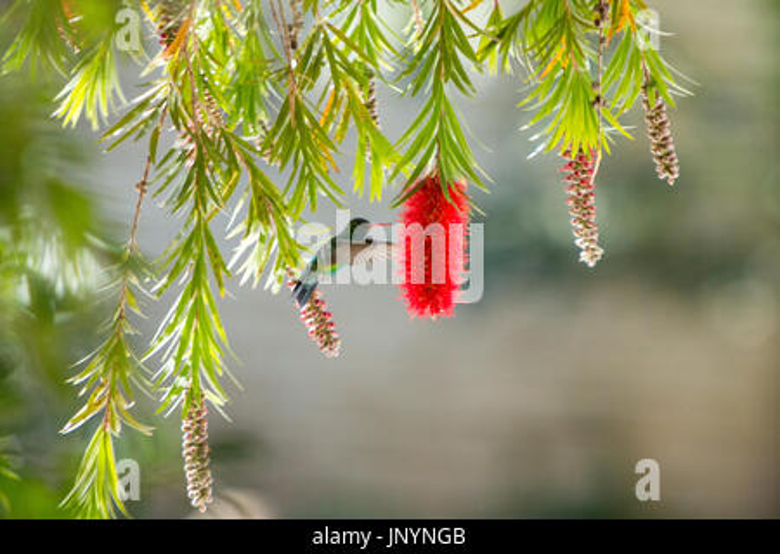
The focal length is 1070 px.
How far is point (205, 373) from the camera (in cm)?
78.8
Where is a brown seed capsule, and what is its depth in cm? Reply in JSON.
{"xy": [583, 205], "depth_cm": 76.5}
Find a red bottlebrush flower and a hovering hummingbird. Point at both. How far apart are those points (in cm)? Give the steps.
Red bottlebrush flower: at (434, 248), depth ≈ 74.7 cm
Hovering hummingbird: at (342, 257), depth ≈ 82.0 cm
Gap across the image ≈ 6.8 cm
Depth gap = 82.0 − 74.7 = 7.3 cm
Total distance = √(gap across the image² + depth gap²) = √(6.8² + 7.3²) = 10.0 cm
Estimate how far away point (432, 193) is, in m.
0.76
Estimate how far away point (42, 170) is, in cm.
65.1
